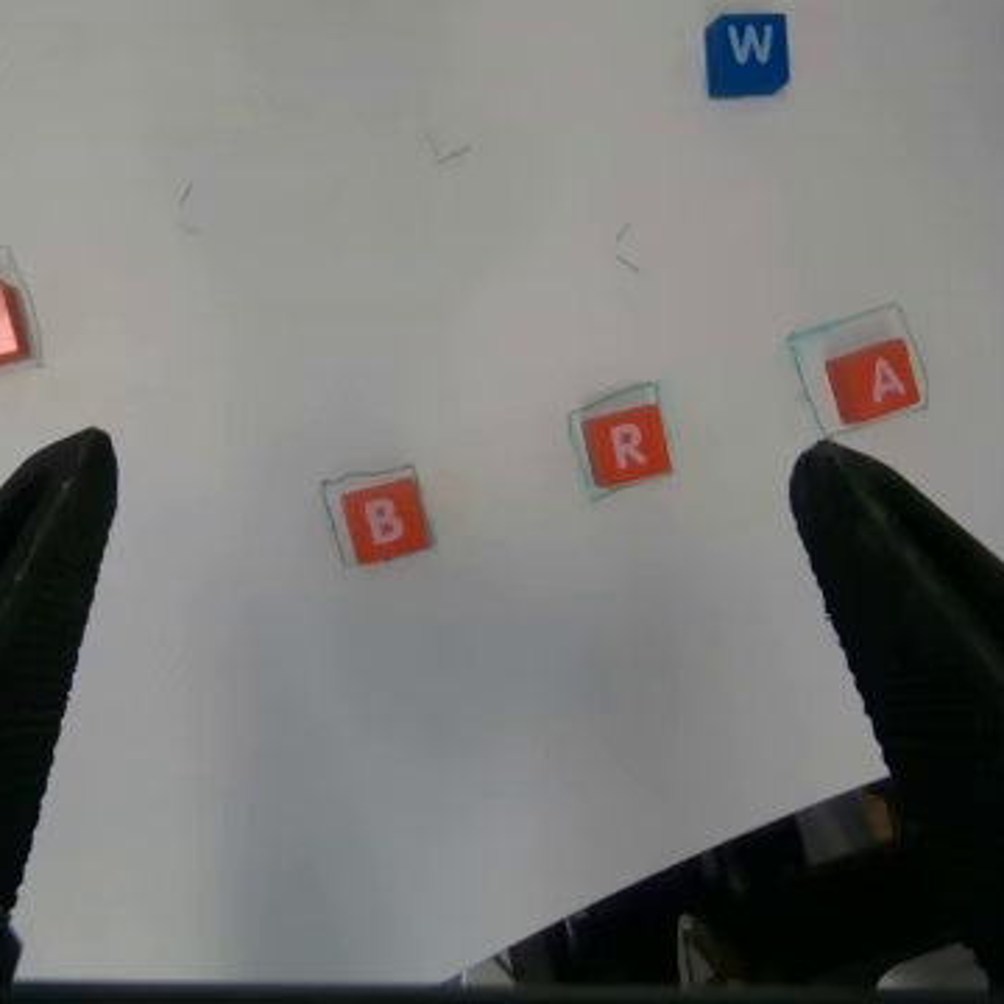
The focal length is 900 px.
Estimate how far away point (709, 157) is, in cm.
39.1
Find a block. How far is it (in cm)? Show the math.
Position in the image: (737, 79)
Opposite edges: (706, 57), (787, 57)
Apparent span = 787 - 706 = 81 px
Physical span ~ 3.4 cm
Distance from the camera = focal length * physical span / apparent span = 900 * 3.4 / 81 = 37.8 cm
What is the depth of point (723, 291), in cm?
39.4
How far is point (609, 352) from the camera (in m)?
0.389
